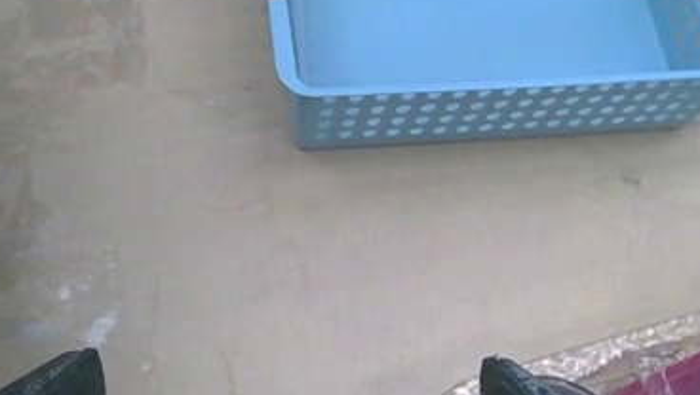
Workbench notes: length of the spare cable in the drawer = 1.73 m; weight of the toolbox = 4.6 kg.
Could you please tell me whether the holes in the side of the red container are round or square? The container is actually blue rather than red, and the holes in its side are roundish.
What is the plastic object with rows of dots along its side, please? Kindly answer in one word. Basket
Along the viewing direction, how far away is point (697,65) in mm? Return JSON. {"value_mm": 551}
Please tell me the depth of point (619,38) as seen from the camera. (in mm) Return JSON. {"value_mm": 588}
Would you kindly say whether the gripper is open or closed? The gripper is open, with its two dark fingers spread well apart.
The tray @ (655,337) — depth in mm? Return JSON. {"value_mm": 502}
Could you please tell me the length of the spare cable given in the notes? The notes give the length of the spare cable as 1.73 m.
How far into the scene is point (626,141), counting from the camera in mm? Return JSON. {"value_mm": 557}
